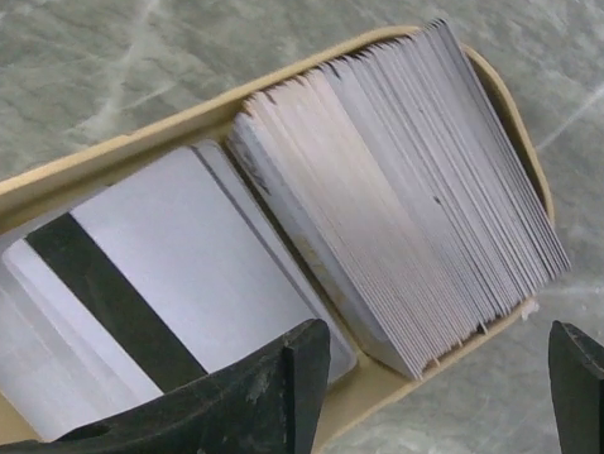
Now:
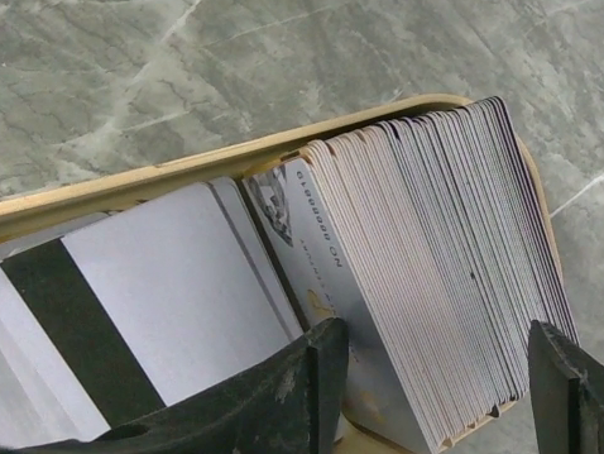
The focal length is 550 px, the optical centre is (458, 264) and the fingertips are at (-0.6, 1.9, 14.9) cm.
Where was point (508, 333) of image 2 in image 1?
[484, 251]
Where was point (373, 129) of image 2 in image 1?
[313, 73]
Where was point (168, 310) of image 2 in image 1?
[174, 260]
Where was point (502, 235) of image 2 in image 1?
[465, 157]
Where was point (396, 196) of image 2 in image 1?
[345, 134]
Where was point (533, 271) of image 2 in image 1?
[505, 187]
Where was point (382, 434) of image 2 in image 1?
[386, 363]
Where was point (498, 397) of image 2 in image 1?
[481, 316]
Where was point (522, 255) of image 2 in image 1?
[491, 173]
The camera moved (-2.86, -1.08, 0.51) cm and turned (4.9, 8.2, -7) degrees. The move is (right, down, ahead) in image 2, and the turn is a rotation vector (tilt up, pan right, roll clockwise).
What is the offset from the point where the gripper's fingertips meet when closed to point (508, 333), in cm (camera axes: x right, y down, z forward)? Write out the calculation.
Match in image 1: (484, 251)
Lens distortion: small
With the camera's turn undone = (484, 251) rotated by (-4.9, -8.2, 7) degrees = (404, 297)
Disparity in x = 404 − 508 = -104 px
Pixels from centre = 404 − 458 = -54 px
Depth = (focal length × move right − pixels from centre × move ahead) / disparity = (550 × (-2.86) − (-54) × 0.51) / (-104) = (-1573 − (-27.54)) / (-104) = -1545.46 / (-104) = 14.9 cm
Right of the camera = (x − centre x) × depth / focal length = (508 − 458) × 14.9 / 550 = 1.4 cm
Down from the camera = (y − centre y) × depth / focal length = (333 − 264) × 14.9 / 550 = 1.9 cm
From the fingertips = (right, down, depth) − fingertips = (1.4, 1.9, 14.9) − (-0.6, 1.9, 14.9) = (2.0, 0.0, 0.0) cm
Between the fingers? yes
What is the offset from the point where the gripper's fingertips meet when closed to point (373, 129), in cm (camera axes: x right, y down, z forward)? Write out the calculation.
Match in image 1: (313, 73)
Lens distortion: small
With the camera's turn undone = (313, 73) rotated by (-4.9, -8.2, 7) degrees = (253, 96)
Disparity in x = 253 − 373 = -120 px
Pixels from centre = 253 − 458 = -205 px
Depth = (focal length × move right − pixels from centre × move ahead) / disparity = (550 × (-2.86) − (-205) × 0.51) / (-120) = (-1573 − (-104.55)) / (-120) = -1468.45 / (-120) = 12.2 cm
Right of the camera = (x − centre x) × depth / focal length = (373 − 458) × 12.2 / 550 = -1.9 cm
Down from the camera = (y − centre y) × depth / focal length = (129 − 264) × 12.2 / 550 = -3.0 cm
From the fingertips = (right, down, depth) − fingertips = (-1.9, -3.0, 12.2) − (-0.6, 1.9, 14.9) = (-1.3, -4.9, -2.7) cm
Between the fingers? no
